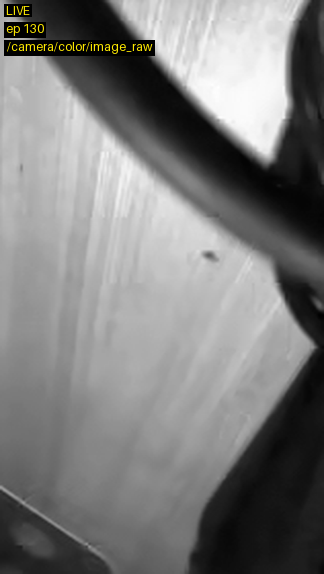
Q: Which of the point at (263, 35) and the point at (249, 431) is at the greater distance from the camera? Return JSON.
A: {"estimate": "point at (249, 431)"}
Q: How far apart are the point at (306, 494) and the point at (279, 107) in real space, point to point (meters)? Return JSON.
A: {"estimate_m": 0.247}
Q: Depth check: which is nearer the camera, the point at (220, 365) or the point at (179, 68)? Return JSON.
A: {"estimate": "point at (179, 68)"}
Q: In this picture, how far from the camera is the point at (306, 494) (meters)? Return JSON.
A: {"estimate_m": 0.125}
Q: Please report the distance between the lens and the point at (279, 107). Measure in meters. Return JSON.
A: {"estimate_m": 0.332}
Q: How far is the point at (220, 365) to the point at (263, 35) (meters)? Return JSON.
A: {"estimate_m": 0.244}
